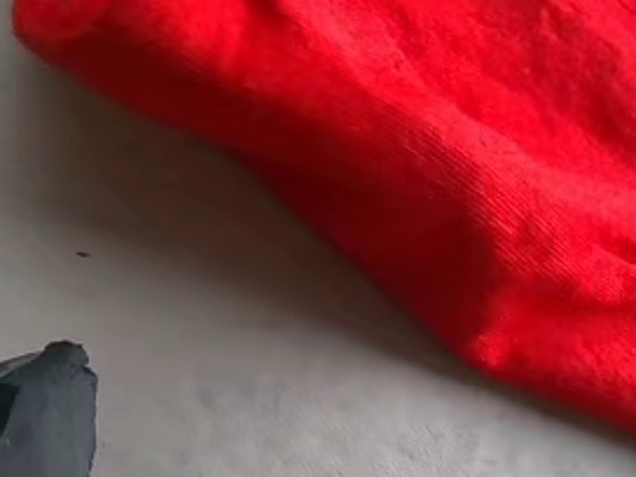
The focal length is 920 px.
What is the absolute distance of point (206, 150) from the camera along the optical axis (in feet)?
0.437

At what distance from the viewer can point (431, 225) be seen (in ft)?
0.411

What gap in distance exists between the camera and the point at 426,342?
0.446 feet

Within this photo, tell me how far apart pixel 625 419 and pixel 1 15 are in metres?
0.109

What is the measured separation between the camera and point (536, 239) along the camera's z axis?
0.423ft

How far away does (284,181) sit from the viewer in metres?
0.132

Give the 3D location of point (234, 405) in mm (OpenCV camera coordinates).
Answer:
(-11, 22, 120)

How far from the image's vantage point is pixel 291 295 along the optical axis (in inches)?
5.08

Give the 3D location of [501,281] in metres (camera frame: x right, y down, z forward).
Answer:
(0.025, 0.006, 0.128)

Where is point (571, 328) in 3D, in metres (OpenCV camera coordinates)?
(0.038, 0.014, 0.137)

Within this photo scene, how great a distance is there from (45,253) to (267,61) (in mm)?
37

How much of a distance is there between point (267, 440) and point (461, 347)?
3.2 cm

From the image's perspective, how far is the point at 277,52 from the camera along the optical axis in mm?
118

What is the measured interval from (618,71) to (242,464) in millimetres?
94

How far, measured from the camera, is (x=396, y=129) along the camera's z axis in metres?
0.120

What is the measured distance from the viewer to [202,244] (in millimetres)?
127

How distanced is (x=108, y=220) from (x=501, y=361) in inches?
2.34

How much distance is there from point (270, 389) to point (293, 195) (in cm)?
2.8
